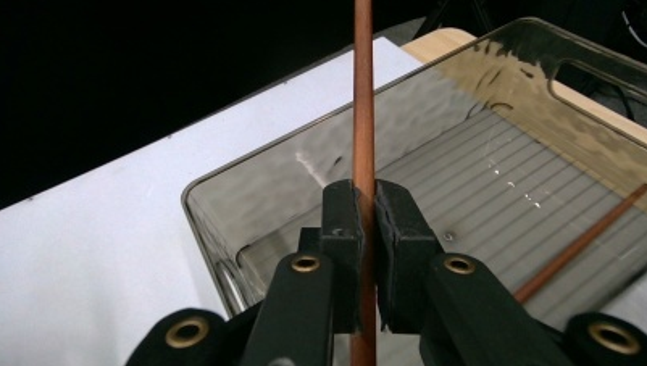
- the spot at pixel [71, 68] camera depth: 33 cm
- camera-to-spot at pixel [218, 133] distance: 33 cm
- which nearer the spot at pixel [454, 266] vs the spot at pixel [142, 124]: the spot at pixel [454, 266]
